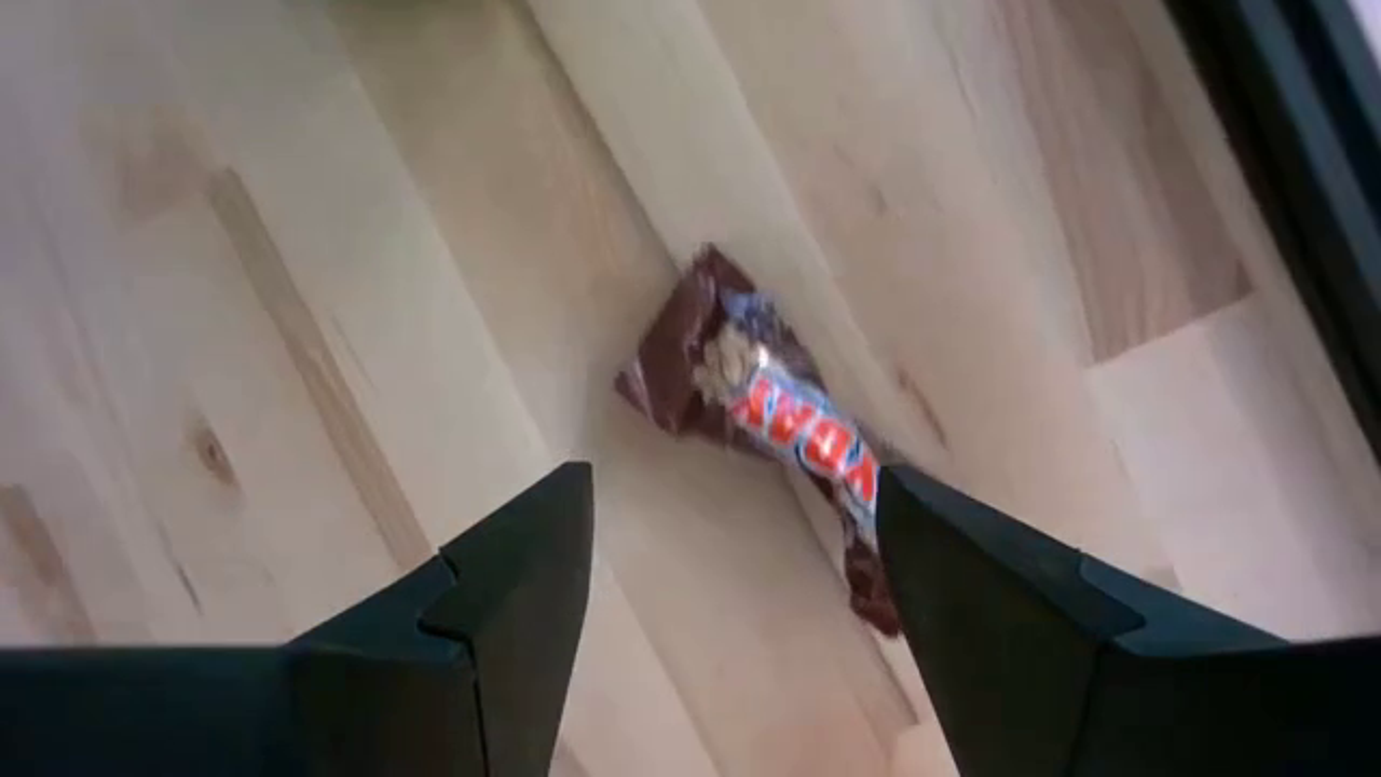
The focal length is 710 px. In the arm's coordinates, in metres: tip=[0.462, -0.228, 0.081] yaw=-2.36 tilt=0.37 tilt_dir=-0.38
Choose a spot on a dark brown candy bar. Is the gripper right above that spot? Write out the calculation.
Dark brown candy bar: pixel (764, 430)
Going straight down, the gripper lands at: (768, 461)
Gap right in the picture ≈ -0.001 m
Gap up in the picture ≈ 0.006 m
Picture right, in the arm's axes = (cos(yaw), sin(yaw)) = (cos(-2.36), sin(-2.36)) = (-0.710, -0.704)
Picture up, in the arm's axes = (-sin(yaw), cos(yaw)) = (0.704, -0.710)
Move = gap right * picture right + gap up * picture up = -0.001 * (-0.710, -0.704) + 0.006 * (0.704, -0.710) = (0.005, -0.004) m
New position = tip + move = (0.462, -0.228) + (0.005, -0.004) = (0.467, -0.232) m
Distance to move = sqrt(0.005^2 + (-0.004)^2) = 0.006 m
Lined up (within 0.02 m)? 0.006 < 0.02, so yes
